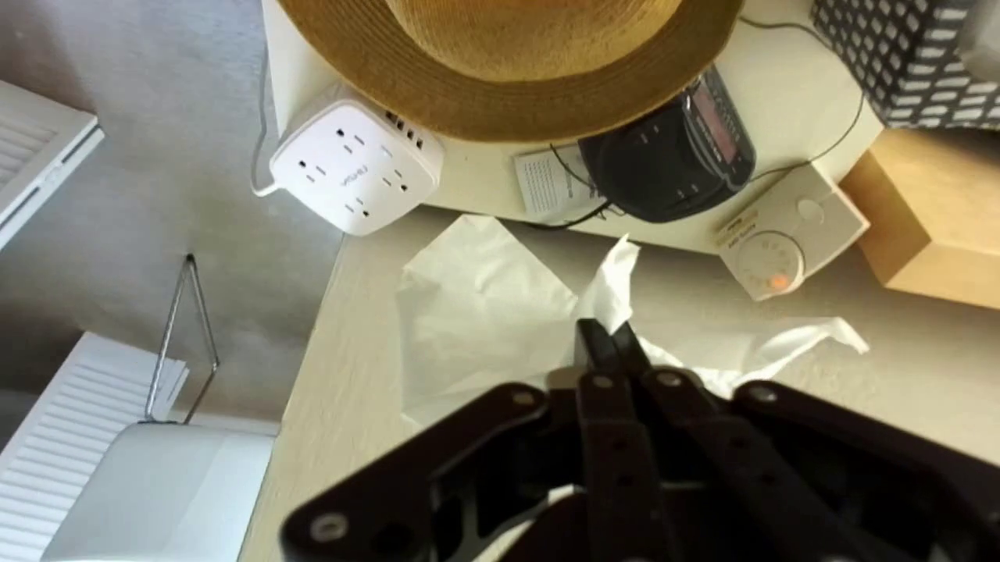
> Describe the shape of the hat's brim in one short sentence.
The visible part of the brim is broad and curved.
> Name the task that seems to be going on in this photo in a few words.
Gripping a thin white sheet
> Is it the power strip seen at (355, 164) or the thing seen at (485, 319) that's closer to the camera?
Between the power strip seen at (355, 164) and the thing seen at (485, 319), the one more in the foreground is the thing seen at (485, 319).
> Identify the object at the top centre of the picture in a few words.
A brown woven hat
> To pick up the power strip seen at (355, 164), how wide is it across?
In reality, the power strip seen at (355, 164) is 0.106 metres wide.
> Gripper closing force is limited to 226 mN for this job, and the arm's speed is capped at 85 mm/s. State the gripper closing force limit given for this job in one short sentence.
The gripper closing force is limited to 226 mN.
